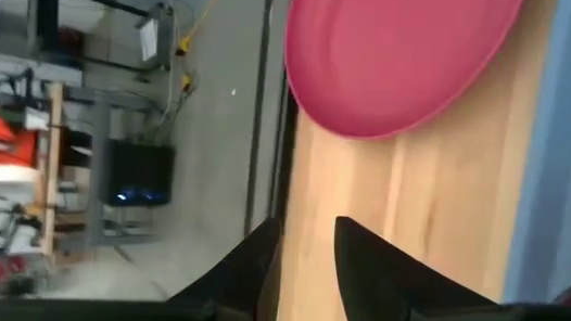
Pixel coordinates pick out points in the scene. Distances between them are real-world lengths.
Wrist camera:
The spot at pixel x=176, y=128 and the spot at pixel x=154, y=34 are 91.4 centimetres apart.
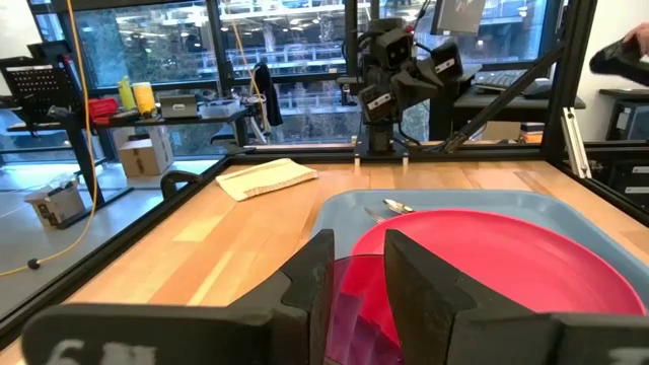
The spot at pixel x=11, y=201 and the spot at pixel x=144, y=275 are 384.0 centimetres apart.
